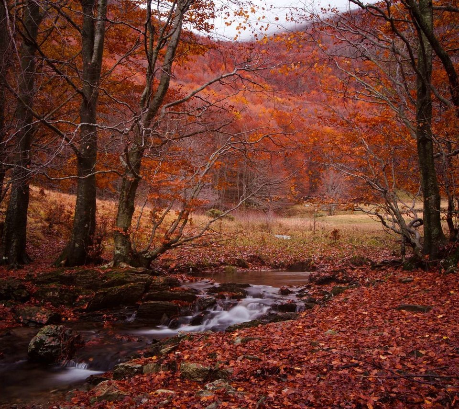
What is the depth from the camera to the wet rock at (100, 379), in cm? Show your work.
Opposite edges: (85, 381), (112, 376)
Real span parallel to the image plane ≈ 41.7 cm
Span in the image = sqrt((112 - 85)^2 + (381 - 376)^2) = 27 px
Focal length ≈ 330 px
Depth = focal length * real span / span in the image = 330 * 41.7 / 27 = 509.7 cm
